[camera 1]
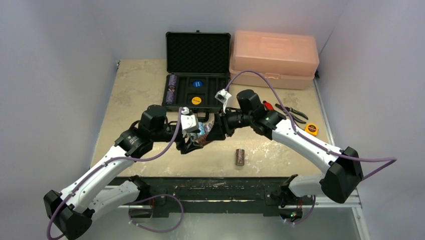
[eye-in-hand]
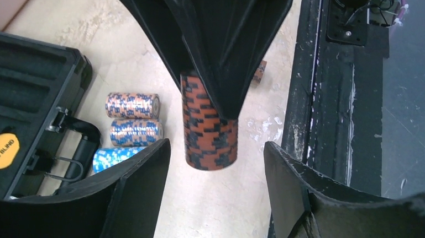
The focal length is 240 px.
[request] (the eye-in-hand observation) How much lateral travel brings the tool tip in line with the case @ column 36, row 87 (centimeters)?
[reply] left: 27.4
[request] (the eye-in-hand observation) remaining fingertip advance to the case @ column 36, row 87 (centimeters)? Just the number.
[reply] 17.1
